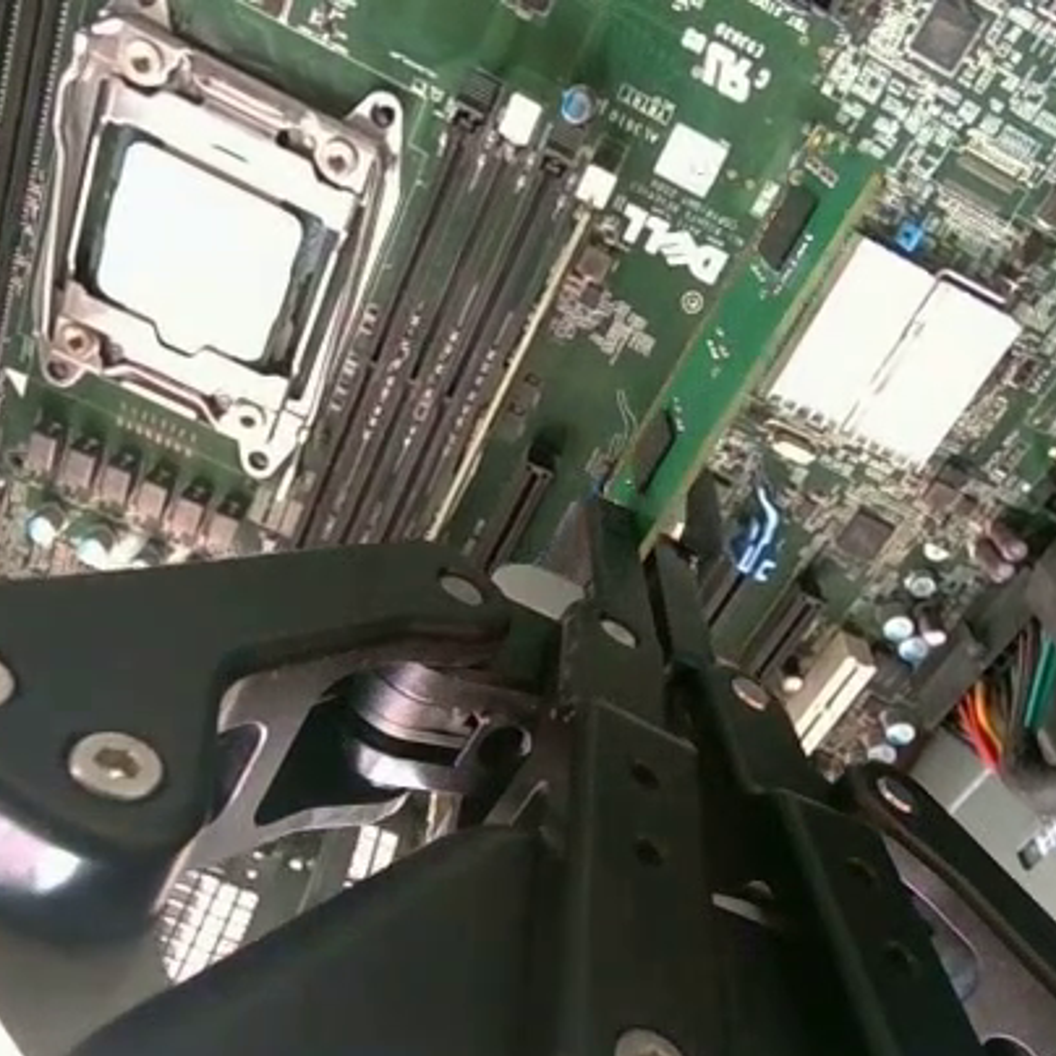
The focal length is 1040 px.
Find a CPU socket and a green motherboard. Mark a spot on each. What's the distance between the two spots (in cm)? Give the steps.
CPU socket: pixel (223, 210), depth: about 23.9 cm
Green motherboard: pixel (636, 233), depth: about 24.2 cm
Gap in the image plane: about 9.6 cm
Depth gap = 24.2 - 23.9 = 0.3 cm
Distance = sqrt(gap in the image plane^2 + depth gap^2) = sqrt(9.6^2 + 0.3^2) = 9.6 cm
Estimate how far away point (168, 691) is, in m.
0.08
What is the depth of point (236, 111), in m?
0.23
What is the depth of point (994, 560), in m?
0.27
